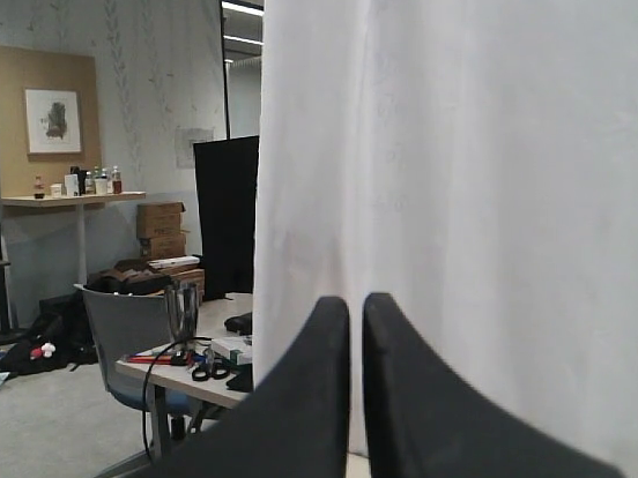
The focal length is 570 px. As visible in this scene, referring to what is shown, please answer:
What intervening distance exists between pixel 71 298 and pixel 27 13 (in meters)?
2.091

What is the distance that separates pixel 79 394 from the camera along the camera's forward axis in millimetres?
3384

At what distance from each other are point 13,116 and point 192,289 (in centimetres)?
333.7

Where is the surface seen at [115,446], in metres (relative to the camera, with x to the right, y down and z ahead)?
(-0.942, 0.955, 2.751)

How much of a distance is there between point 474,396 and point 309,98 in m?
0.816

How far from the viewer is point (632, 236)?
63.1 centimetres

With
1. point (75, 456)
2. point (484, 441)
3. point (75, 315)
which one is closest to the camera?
point (484, 441)

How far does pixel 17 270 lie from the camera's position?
14.039 feet

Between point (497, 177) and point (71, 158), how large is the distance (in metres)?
4.293

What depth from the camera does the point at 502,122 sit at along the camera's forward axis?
69.5cm

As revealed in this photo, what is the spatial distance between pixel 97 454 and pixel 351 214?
2335 millimetres

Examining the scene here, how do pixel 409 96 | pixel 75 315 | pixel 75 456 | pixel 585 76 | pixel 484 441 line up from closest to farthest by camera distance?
pixel 484 441 → pixel 585 76 → pixel 409 96 → pixel 75 456 → pixel 75 315

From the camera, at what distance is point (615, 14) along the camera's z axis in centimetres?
59.4

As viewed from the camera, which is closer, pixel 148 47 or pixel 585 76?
pixel 585 76

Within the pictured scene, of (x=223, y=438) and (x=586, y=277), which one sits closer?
(x=223, y=438)

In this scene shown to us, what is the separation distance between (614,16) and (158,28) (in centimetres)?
475.4

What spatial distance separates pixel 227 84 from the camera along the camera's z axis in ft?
16.956

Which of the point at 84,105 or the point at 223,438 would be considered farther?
the point at 84,105

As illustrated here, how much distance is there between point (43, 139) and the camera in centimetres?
427.6

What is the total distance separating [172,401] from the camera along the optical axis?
158.4 cm

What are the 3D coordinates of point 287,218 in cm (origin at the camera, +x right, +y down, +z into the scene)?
(-5.2, -3.3, 92.4)

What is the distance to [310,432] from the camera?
0.067 metres

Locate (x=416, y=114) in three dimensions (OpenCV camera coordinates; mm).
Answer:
(133, -169, 764)
